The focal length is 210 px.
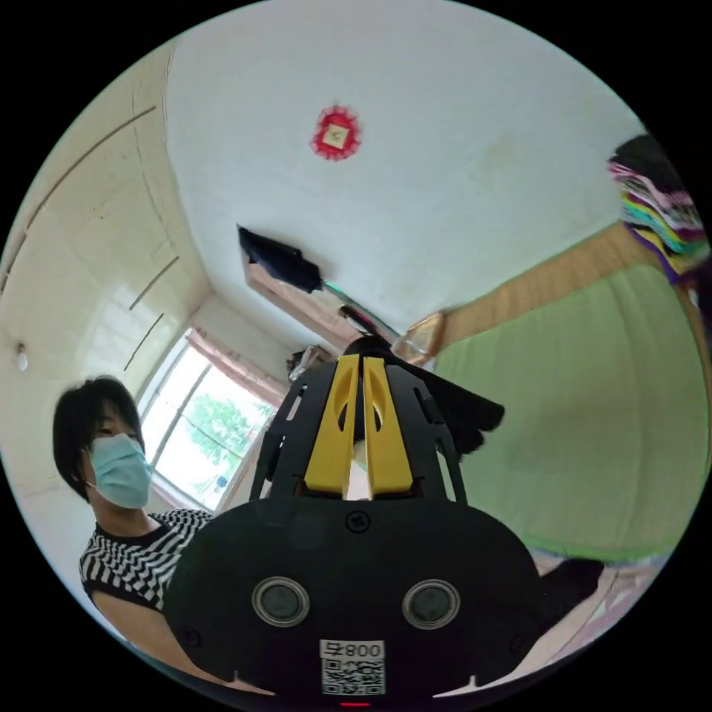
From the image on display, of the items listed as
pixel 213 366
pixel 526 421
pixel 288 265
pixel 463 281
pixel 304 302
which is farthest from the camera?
pixel 213 366

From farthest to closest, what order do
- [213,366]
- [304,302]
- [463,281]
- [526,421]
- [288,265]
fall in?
[213,366], [304,302], [288,265], [463,281], [526,421]

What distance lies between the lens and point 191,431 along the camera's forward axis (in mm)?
3491

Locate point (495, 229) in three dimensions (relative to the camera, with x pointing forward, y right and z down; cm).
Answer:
(79.7, 68.2, -67.6)

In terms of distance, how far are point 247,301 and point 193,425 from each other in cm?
288.3

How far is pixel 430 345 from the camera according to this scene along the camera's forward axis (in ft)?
4.339

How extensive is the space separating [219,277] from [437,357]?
382.5 cm

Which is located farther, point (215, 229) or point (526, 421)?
point (215, 229)

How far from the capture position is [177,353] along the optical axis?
3.534m

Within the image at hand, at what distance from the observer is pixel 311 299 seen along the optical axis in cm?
246.9

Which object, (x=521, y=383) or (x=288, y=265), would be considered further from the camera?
(x=288, y=265)

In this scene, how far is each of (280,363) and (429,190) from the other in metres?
3.996

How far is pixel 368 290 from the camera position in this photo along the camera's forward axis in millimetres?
1739

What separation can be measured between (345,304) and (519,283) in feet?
5.106

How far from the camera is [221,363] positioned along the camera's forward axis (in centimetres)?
378.6

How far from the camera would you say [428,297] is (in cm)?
146.3

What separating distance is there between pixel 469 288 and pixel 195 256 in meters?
4.191

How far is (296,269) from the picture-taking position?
173.5 centimetres

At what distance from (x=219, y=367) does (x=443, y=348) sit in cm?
426.2

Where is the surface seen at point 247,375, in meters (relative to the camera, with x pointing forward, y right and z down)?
(3.913, -2.321, 0.253)

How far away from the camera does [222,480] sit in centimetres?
353.5

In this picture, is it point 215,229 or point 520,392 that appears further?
point 215,229

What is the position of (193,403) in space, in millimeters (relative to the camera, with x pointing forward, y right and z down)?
(3608, -3586, 854)
